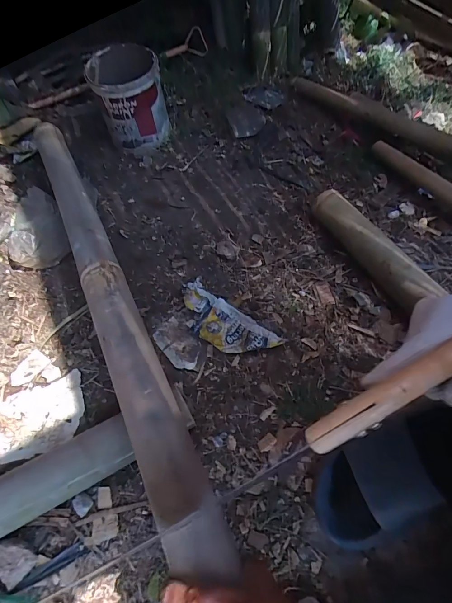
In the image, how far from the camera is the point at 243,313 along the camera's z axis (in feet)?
2.181

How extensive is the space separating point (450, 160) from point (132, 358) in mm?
934

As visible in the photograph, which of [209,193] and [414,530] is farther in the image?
[209,193]

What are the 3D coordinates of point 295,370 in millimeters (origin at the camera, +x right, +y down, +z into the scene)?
(121, 120, 588)

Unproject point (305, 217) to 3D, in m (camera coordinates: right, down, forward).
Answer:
(0.190, -0.201, 0.806)

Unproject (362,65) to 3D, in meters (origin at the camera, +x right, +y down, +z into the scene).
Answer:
(0.460, -0.795, 1.141)

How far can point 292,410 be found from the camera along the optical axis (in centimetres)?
54.1

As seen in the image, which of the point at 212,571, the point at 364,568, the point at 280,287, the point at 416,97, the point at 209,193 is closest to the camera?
the point at 212,571

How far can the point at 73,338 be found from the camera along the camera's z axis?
0.641 metres

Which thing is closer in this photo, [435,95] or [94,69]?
[94,69]

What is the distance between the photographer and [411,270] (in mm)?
606

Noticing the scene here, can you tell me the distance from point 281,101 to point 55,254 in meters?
0.807

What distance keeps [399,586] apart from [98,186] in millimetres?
973

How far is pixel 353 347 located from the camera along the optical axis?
608mm

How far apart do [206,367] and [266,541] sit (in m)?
0.269

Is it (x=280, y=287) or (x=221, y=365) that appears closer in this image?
(x=221, y=365)

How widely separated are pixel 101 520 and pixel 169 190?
714 millimetres

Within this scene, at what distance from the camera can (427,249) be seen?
28.86 inches

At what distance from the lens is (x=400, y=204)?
2.706ft

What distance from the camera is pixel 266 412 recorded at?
1.788ft

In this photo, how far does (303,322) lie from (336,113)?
2.301 feet

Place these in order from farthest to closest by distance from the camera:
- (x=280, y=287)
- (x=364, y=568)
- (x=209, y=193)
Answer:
(x=209, y=193), (x=280, y=287), (x=364, y=568)

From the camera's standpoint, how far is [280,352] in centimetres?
61.1
